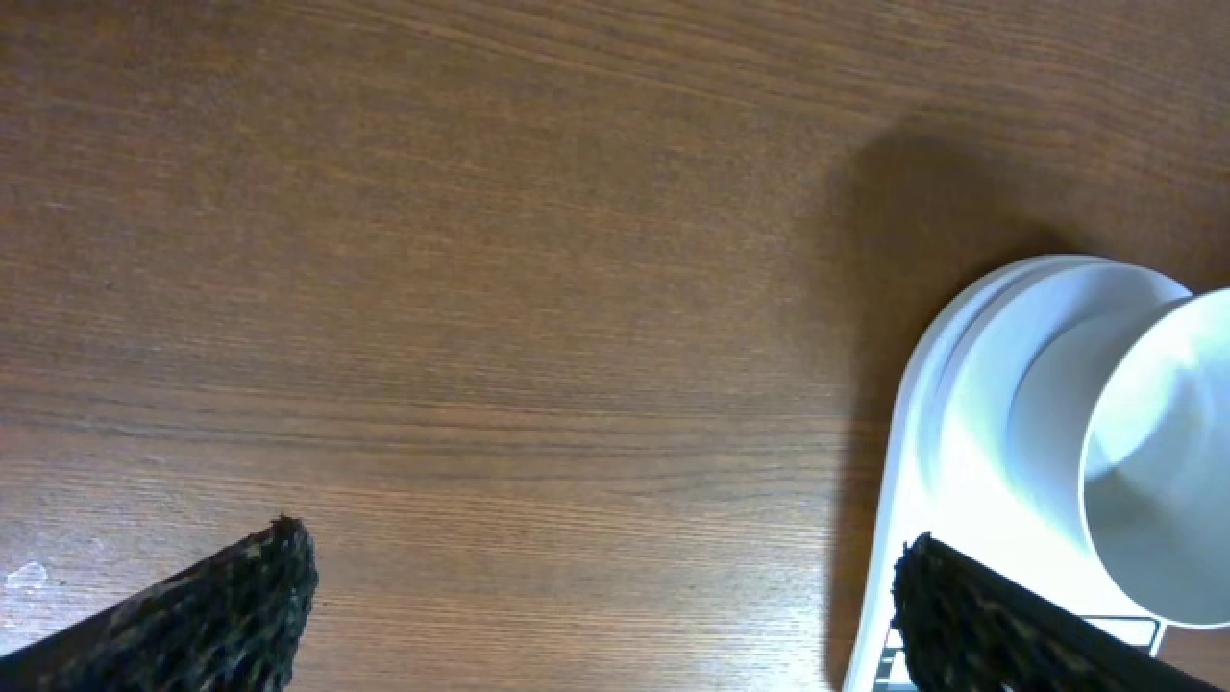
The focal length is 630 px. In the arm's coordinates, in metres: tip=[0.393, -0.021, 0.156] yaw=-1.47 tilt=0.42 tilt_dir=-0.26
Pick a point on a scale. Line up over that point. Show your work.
Scale: pixel (950, 493)
Where the gripper would land: (551, 401)
Offset right in the image ≈ 0.163 m
Offset up in the image ≈ -0.036 m
Image right, in the arm's axes = (cos(yaw), sin(yaw)) = (cos(-1.47), sin(-1.47)) = (0.101, -0.995)
Image up, in the arm's axes = (-sin(yaw), cos(yaw)) = (0.995, 0.101)
Move = offset right · image right + offset up · image up = 0.163 · (0.101, -0.995) + (-0.036) · (0.995, 0.101) = (-0.019, -0.166) m
Goal = tip + move = (0.393, -0.021) + (-0.019, -0.166) = (0.374, -0.187) m
Distance to move = √((-0.019)² + (-0.166)²) = 0.167 m
Lined up before the move (within 0.02 m)? 0.167 ≥ 0.02, so no
